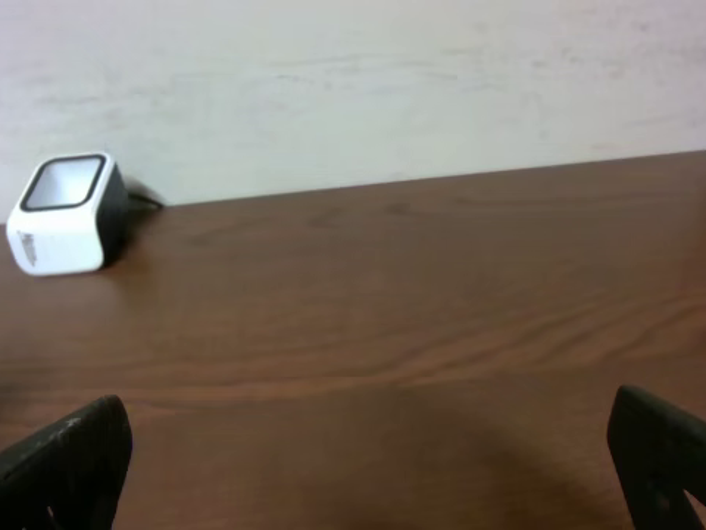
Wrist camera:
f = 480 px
Which one is closer to the lens, the point at (x=567, y=412) or the point at (x=458, y=52), in this image?
the point at (x=567, y=412)
I want to know how far the point at (x=447, y=417) is from the camera. I need it in cm. No need to be exact.
29 cm
Which is at less depth: the point at (x=72, y=133) or the point at (x=537, y=239)?
the point at (x=537, y=239)
distance camera the point at (x=203, y=383)
I need it in cm. No need to be exact.
34 cm
Let me know the depth of the point at (x=275, y=470). I need it in cm. No need to be exact.
27 cm
